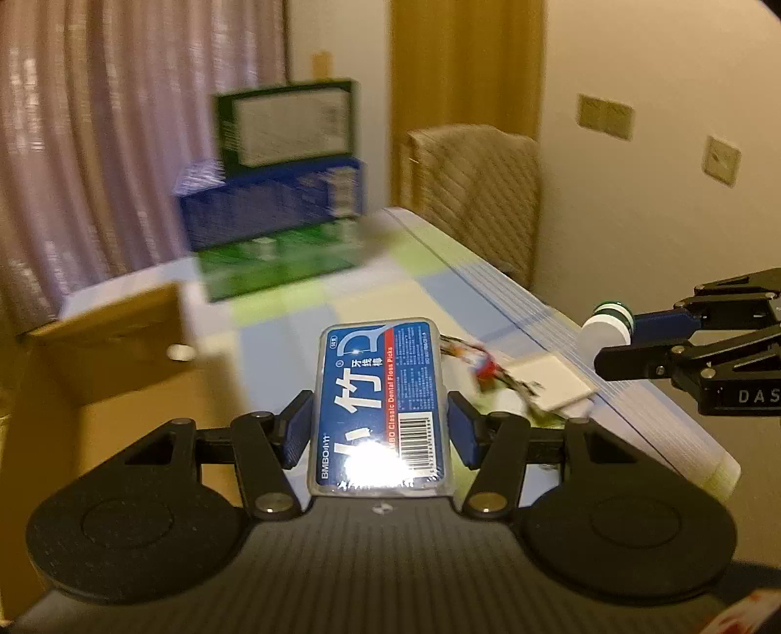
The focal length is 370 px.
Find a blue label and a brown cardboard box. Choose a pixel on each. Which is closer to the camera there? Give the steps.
Blue label: at (378, 430), depth ≈ 12.3 cm
Brown cardboard box: at (101, 382), depth ≈ 35.0 cm
Comparison: 12.3 < 35.0
Closer to the camera: blue label
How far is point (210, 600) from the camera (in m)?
0.035
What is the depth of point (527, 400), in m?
0.357
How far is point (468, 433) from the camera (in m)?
0.106
